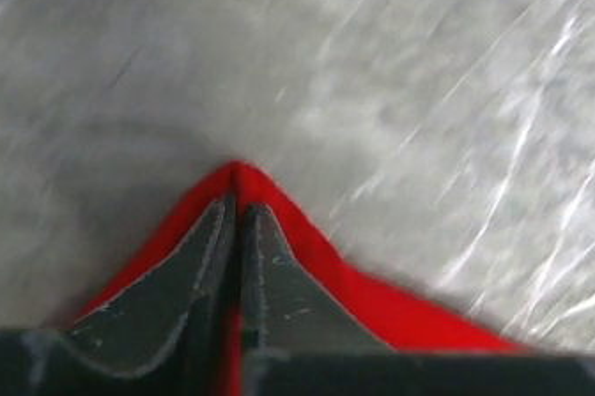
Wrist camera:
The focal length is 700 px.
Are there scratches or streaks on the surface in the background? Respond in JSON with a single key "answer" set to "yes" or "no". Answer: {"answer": "yes"}
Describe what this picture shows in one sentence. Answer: Dark gripper fingers are at the edge of a piece of bright red fabric lying on a scratched, shiny grey surface.
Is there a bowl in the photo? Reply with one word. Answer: No
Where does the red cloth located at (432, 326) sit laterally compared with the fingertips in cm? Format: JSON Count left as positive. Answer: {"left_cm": -5.3}
